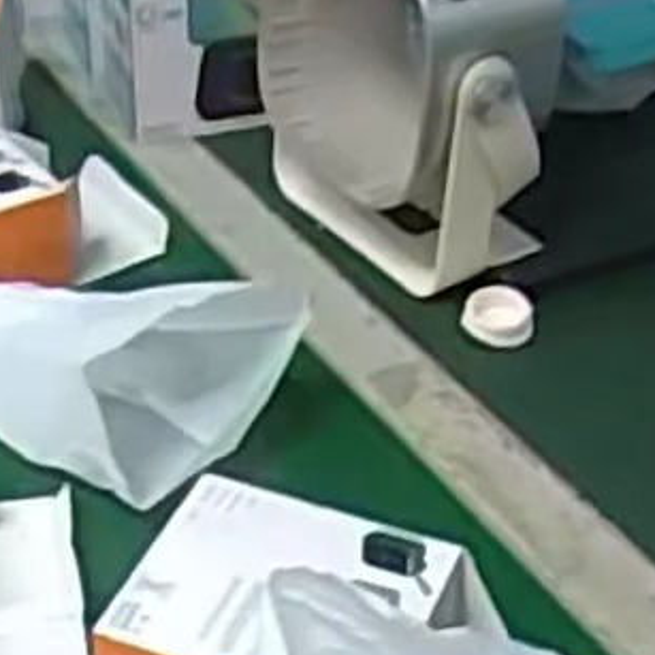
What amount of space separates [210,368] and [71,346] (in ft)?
0.28

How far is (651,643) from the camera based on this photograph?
0.68 meters

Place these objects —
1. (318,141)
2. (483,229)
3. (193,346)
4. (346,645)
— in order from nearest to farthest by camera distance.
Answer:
(346,645) → (193,346) → (483,229) → (318,141)

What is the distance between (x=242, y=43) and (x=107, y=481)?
33.1 cm

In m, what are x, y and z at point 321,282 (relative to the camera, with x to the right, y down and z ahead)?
(-0.004, -0.025, 0.893)

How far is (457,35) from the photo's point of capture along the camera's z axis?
2.691ft

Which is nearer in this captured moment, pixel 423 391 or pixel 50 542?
pixel 50 542

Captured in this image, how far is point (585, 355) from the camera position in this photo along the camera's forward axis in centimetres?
84.4

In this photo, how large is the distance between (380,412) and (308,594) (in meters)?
0.32

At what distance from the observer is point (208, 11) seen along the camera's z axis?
37.95 inches

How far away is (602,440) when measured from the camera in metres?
0.82

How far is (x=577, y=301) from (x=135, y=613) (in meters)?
0.36

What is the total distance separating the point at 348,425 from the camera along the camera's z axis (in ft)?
2.58

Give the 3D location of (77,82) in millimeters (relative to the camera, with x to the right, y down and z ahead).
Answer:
(-170, -167, 1091)

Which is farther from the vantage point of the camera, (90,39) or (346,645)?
(90,39)

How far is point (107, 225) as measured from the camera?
3.082 ft

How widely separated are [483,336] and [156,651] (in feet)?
1.02

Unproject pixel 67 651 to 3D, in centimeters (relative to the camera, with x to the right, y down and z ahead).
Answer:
(-10.6, 13.2, 65.0)

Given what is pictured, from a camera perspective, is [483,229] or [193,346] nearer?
[193,346]

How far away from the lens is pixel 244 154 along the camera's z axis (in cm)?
100.3

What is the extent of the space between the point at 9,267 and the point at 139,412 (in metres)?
0.11

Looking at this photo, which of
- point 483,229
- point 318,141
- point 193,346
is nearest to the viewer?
point 193,346

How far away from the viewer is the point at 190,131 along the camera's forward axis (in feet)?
3.30
